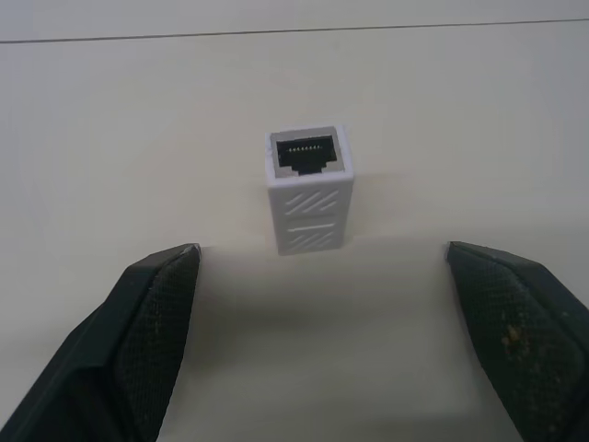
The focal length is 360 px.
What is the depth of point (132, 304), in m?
0.06
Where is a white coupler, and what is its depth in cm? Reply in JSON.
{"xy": [309, 187], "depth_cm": 8.6}
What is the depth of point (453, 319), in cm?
10.0
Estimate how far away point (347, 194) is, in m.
0.09
